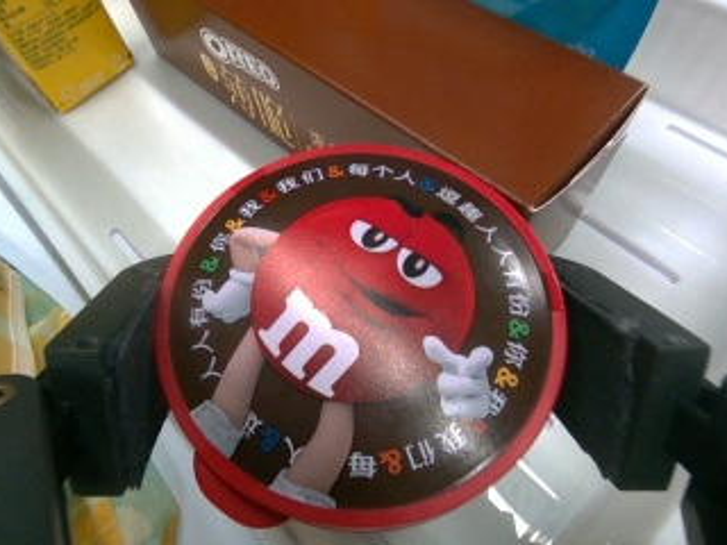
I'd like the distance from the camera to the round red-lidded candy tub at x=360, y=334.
Approx. 77 millimeters
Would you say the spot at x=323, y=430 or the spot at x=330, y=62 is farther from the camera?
The spot at x=330, y=62
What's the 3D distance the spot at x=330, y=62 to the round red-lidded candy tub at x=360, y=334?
Approx. 89 millimeters
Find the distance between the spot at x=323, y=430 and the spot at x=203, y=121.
Approx. 167 millimeters
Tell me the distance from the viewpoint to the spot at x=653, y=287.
Approx. 160 millimeters
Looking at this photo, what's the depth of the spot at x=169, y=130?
Approx. 200 millimeters
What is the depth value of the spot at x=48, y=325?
Approx. 147 millimeters
